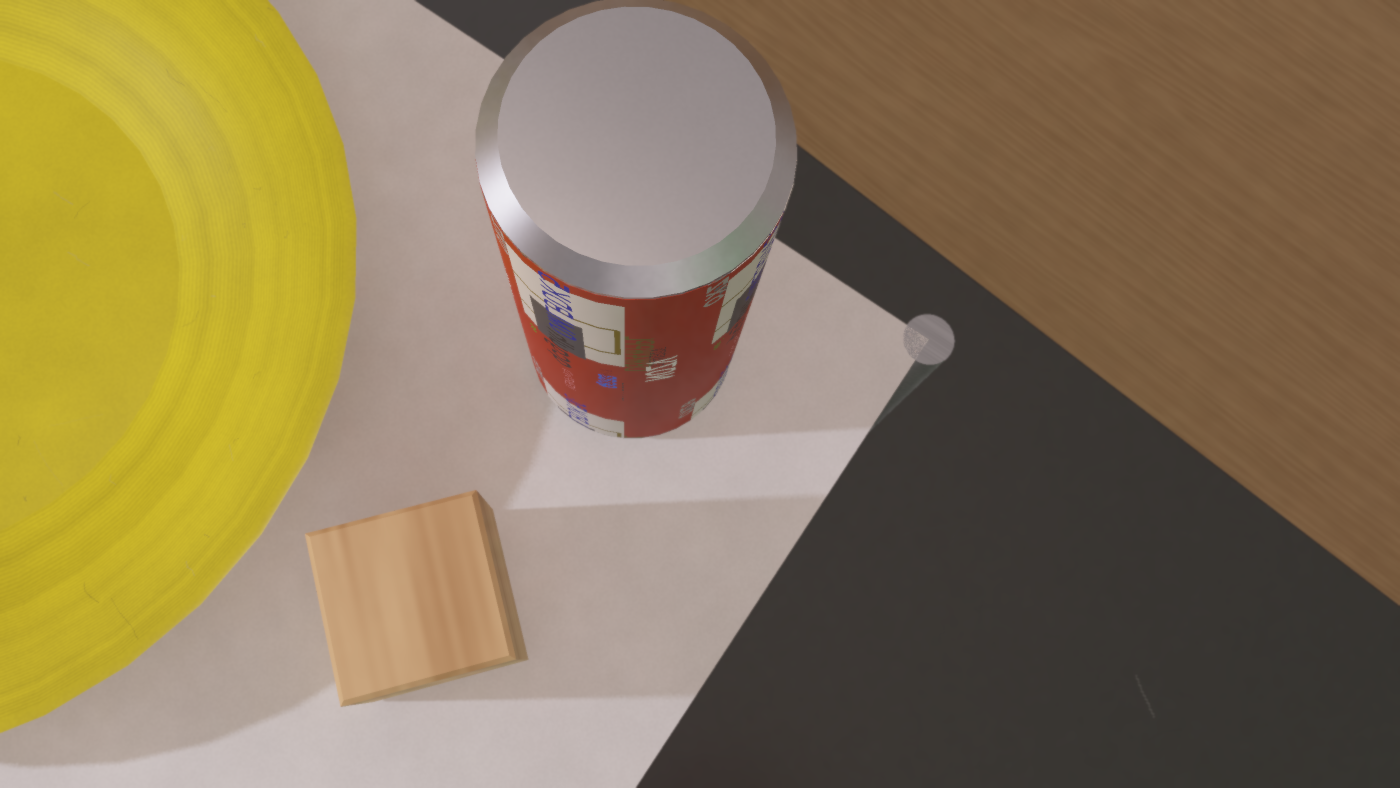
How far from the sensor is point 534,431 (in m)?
0.32

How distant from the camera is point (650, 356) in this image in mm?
235

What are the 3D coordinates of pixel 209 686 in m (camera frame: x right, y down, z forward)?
(-0.121, 0.072, 0.304)

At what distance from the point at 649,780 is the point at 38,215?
0.32 metres

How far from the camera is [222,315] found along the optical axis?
0.32 metres

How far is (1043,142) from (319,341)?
1374 mm

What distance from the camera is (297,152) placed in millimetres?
314

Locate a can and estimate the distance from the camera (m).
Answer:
(634, 203), 0.196 m

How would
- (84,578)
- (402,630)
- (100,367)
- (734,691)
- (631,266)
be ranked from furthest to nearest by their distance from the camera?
(734,691), (100,367), (84,578), (402,630), (631,266)

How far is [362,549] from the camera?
0.28 metres

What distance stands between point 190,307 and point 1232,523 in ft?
1.45

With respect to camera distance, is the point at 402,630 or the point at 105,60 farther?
the point at 105,60

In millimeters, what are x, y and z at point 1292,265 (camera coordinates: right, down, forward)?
(732, -159, 1521)

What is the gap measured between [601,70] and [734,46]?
22mm

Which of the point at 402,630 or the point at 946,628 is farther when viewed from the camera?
the point at 946,628

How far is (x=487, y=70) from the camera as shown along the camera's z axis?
13.53 inches

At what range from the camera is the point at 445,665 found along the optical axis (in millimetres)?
271

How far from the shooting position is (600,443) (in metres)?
0.32
